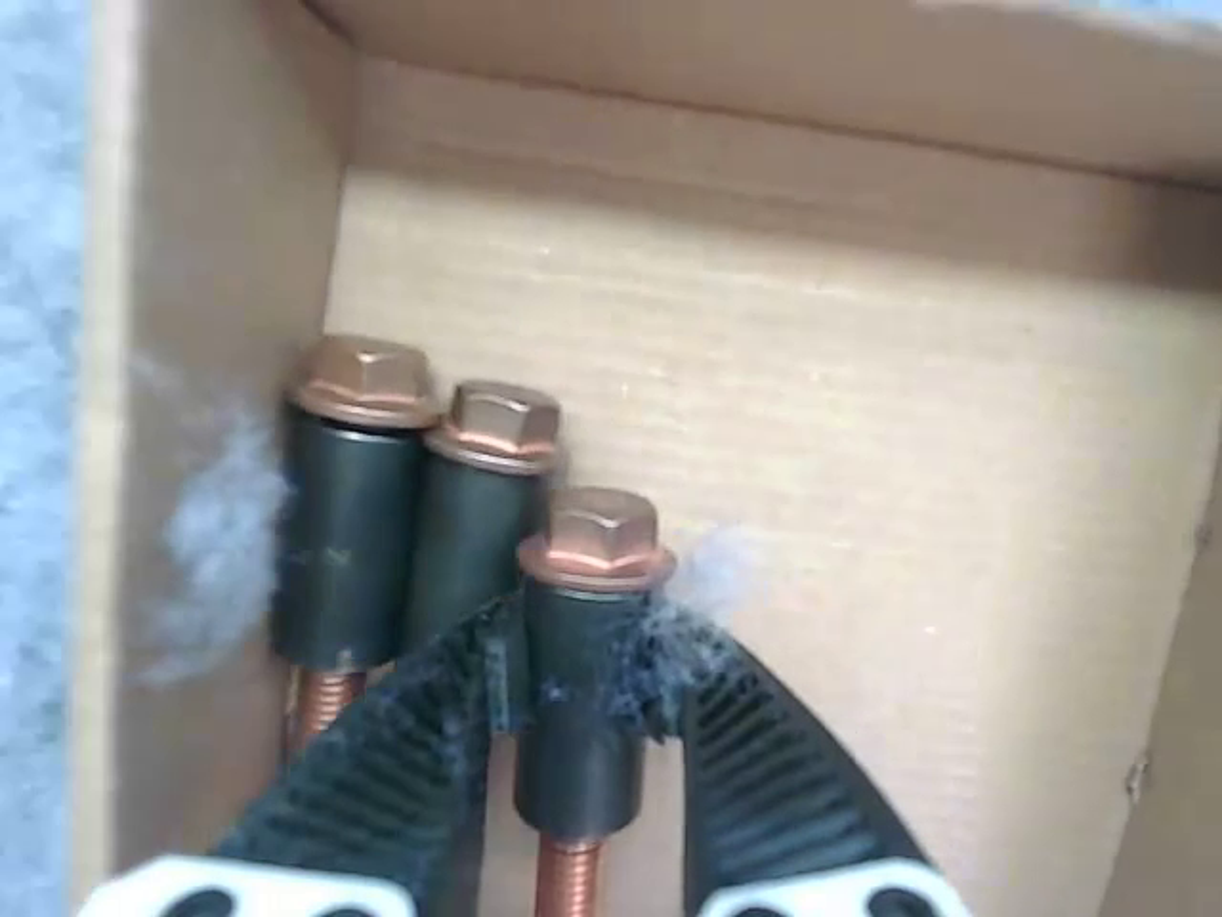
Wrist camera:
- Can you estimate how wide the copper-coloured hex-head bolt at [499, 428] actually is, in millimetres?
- 15 mm
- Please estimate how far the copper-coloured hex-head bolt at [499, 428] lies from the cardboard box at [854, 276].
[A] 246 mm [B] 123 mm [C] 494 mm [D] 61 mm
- D
